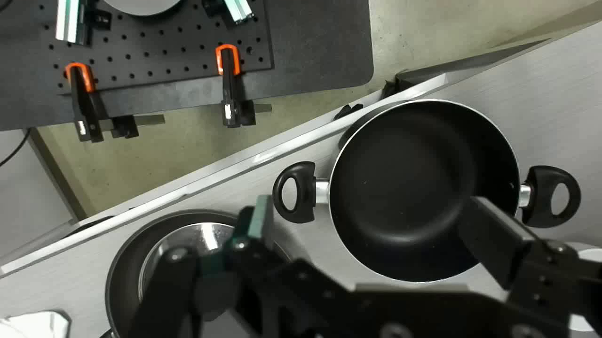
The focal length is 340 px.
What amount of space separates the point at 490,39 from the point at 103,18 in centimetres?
155.3

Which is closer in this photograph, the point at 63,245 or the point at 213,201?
the point at 213,201

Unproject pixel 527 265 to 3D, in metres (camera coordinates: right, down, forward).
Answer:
(0.065, 0.028, 0.099)

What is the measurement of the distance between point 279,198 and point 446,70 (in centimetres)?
72.7

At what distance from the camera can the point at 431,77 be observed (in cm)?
100.2

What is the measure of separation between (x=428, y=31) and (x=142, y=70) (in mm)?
1370

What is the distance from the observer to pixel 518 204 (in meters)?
0.434

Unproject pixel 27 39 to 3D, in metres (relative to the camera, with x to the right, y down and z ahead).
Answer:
(-0.375, -0.178, 0.472)

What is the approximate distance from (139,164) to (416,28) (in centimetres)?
140.7

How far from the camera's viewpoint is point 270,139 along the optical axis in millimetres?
1497

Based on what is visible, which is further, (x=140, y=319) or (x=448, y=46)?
(x=448, y=46)

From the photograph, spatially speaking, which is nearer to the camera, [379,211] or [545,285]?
[545,285]

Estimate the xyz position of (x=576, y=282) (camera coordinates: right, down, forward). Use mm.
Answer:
(83, 34, 104)

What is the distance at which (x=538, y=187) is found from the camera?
1.402 feet

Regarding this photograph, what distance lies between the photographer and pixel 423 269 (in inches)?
19.26

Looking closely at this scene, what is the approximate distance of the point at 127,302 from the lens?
0.572 meters

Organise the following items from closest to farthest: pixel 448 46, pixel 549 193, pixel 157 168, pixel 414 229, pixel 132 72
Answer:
pixel 549 193 < pixel 132 72 < pixel 414 229 < pixel 448 46 < pixel 157 168

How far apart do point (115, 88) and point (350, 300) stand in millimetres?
510

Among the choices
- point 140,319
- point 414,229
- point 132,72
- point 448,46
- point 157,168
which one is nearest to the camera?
point 140,319

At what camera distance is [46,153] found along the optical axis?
5.245ft

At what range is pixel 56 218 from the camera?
5.009 feet

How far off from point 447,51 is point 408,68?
0.181 metres

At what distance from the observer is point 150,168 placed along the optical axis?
5.377 ft
